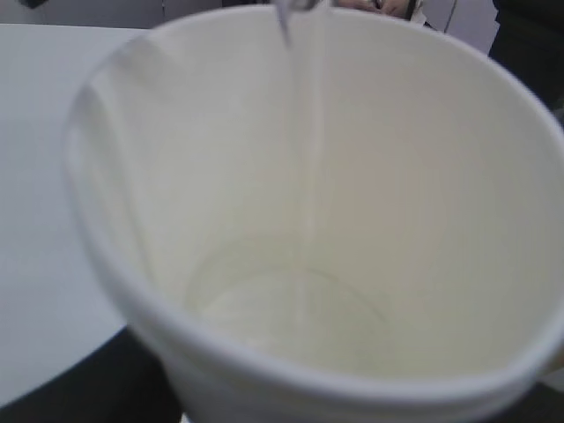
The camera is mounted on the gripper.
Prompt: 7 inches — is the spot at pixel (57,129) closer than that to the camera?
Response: No.

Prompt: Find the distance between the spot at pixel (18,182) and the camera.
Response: 13.4 inches.

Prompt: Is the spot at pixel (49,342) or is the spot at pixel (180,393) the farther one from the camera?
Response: The spot at pixel (49,342).

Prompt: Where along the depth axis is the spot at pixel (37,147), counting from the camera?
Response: 14.9 inches.

